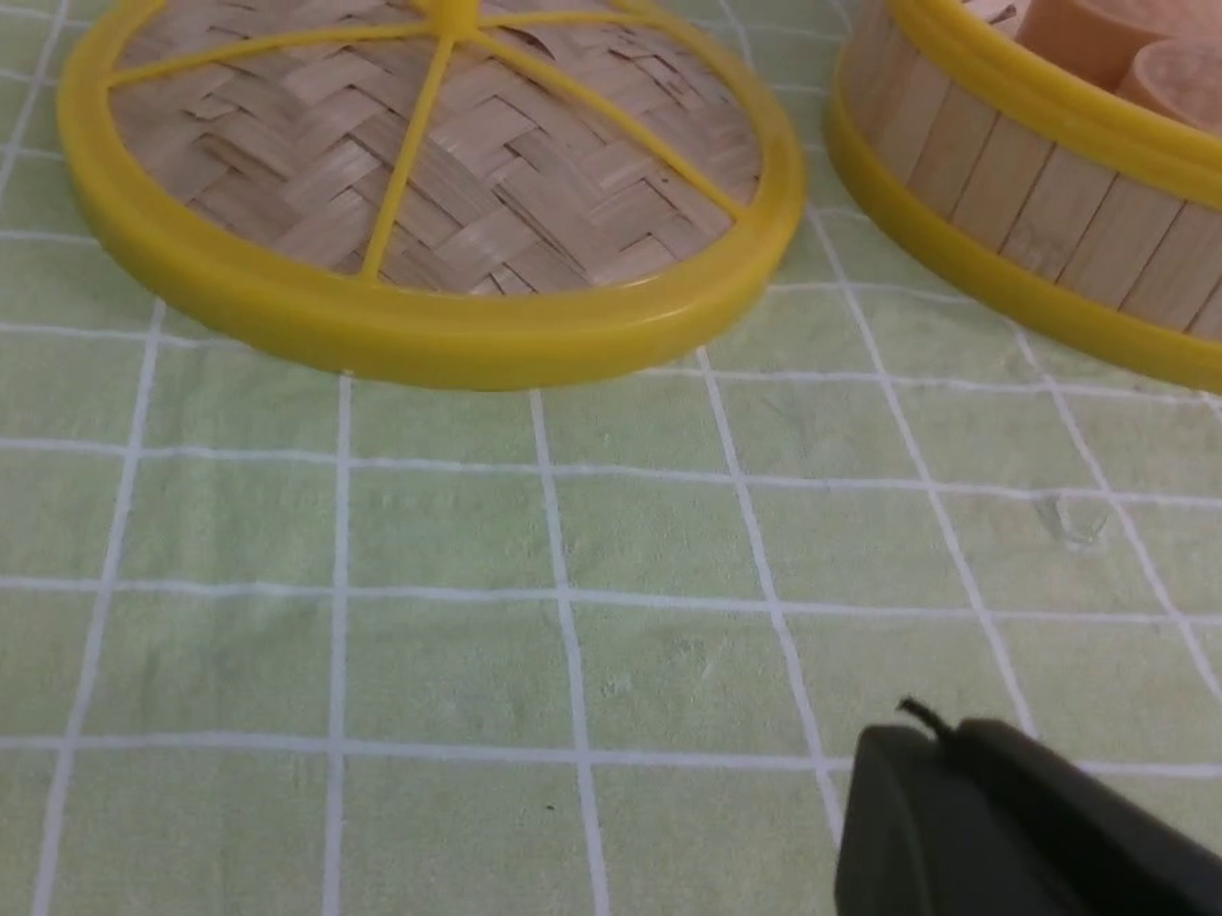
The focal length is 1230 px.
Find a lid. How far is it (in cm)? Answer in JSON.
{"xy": [579, 158], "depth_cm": 33.0}
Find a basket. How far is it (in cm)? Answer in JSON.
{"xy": [1111, 222], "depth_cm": 32.8}
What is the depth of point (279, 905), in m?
0.208
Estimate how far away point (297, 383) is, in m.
0.298
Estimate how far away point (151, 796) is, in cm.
21.8
